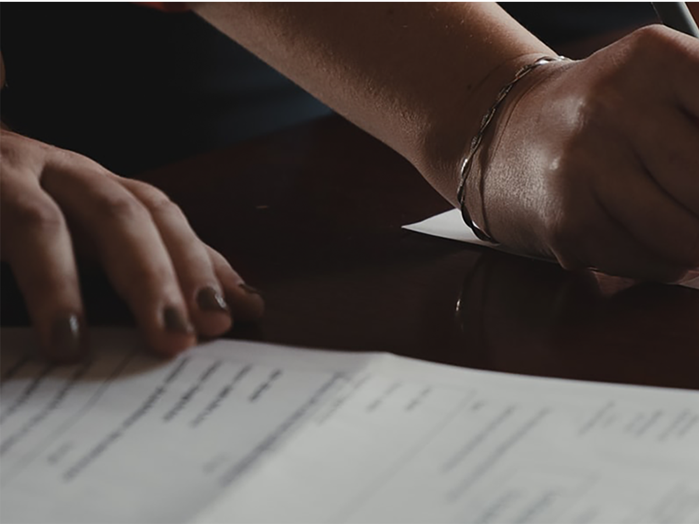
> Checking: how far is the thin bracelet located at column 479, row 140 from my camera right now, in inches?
19.9 in
